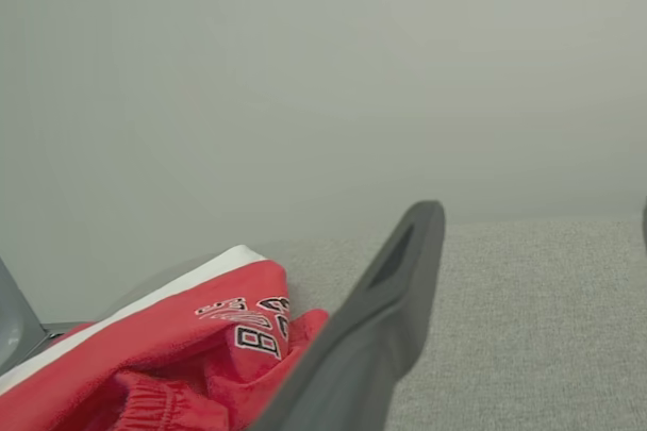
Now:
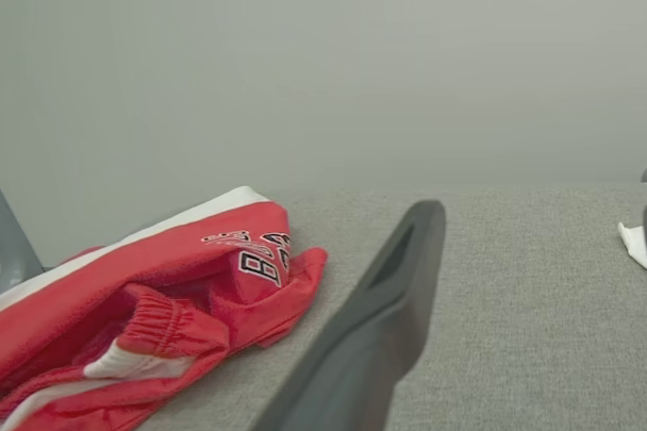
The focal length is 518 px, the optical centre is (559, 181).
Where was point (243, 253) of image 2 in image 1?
[239, 328]
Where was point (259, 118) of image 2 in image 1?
[254, 162]
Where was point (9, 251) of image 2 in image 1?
[6, 310]
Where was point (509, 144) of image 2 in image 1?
[509, 173]
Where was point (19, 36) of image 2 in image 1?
[7, 93]
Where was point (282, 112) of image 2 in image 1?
[277, 154]
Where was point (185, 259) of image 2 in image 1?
[178, 338]
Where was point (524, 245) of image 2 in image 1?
[533, 291]
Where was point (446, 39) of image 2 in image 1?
[440, 72]
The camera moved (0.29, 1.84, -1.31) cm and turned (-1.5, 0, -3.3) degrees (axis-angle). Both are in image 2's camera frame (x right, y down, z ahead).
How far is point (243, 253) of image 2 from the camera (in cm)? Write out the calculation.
Match in image 1: (239, 328)
Lens distortion: small
Corrected for the turn = (239, 328) rotated by (1.5, 0, 3.3) degrees = (234, 295)
Shift in y = 295 - 253 = 42 px
Pixels from centre = 295 - 181 = 114 px
Depth = (focal length * move down - pixels from centre * move ahead) / shift = (518 * 1.84 - 114 * (-1.31)) / 42 = (953.12 - (-149.34)) / 42 = 1102.46 / 42 = 26.2 cm
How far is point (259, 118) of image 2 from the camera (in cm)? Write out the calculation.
Match in image 1: (254, 162)
Lens distortion: small
Corrected for the turn = (254, 162) rotated by (1.5, 0, 3.3) degrees = (255, 131)
Shift in y = 131 - 118 = 13 px
Pixels from centre = 131 - 181 = -50 px
Depth = (focal length * move down - pixels from centre * move ahead) / shift = (518 * 1.84 - (-50) * (-1.31)) / 13 = (953.12 - 65.5) / 13 = 887.62 / 13 = 68.3 cm
